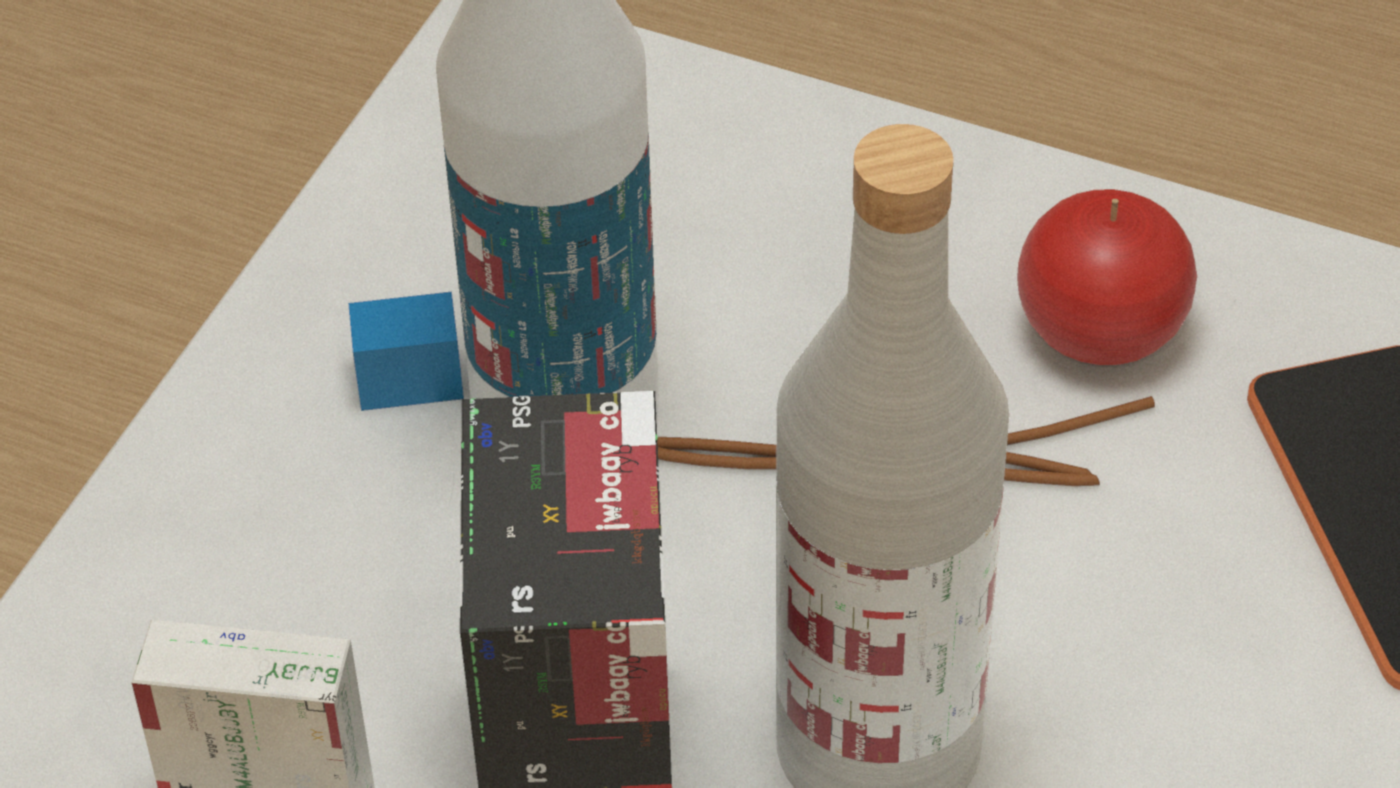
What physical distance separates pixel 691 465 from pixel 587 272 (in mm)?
118

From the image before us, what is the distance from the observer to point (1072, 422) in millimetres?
1292

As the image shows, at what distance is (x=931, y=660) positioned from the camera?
3.613 ft

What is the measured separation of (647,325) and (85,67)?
1.219m

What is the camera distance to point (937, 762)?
1.150 metres

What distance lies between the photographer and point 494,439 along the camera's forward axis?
1089 millimetres

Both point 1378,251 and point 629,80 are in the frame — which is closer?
point 629,80

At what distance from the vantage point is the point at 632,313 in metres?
1.237

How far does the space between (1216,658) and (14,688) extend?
453 millimetres

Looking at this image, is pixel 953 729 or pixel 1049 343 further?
pixel 1049 343

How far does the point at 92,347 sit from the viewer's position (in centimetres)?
219.1

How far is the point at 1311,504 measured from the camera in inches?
49.50

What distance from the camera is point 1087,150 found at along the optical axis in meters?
2.301

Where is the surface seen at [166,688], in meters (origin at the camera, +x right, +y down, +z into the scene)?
(-0.182, 0.101, 1.105)

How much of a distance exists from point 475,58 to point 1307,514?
374 mm

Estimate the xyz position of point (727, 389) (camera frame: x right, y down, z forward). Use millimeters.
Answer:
(11, -2, 1313)

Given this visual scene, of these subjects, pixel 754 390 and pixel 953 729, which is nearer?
pixel 953 729
